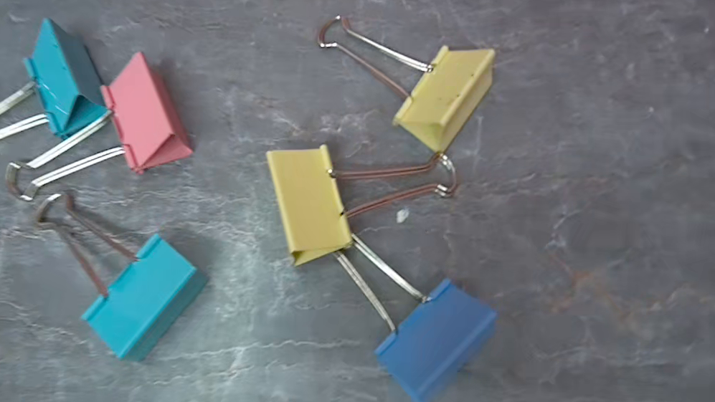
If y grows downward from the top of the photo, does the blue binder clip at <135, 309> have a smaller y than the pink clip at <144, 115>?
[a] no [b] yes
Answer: a
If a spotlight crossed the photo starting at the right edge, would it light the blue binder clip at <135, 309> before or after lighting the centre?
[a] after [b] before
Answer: a
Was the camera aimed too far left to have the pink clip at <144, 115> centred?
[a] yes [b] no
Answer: b
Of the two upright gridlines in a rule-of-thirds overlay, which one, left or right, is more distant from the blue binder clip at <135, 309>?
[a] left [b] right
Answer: b
